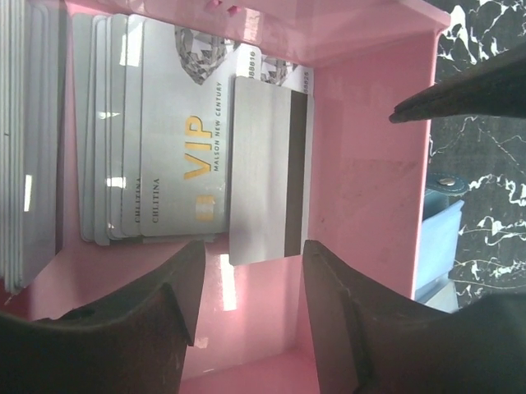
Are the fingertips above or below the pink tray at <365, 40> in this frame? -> below
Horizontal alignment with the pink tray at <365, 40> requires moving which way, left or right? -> right
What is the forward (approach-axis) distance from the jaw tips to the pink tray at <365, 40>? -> around 2.0 inches
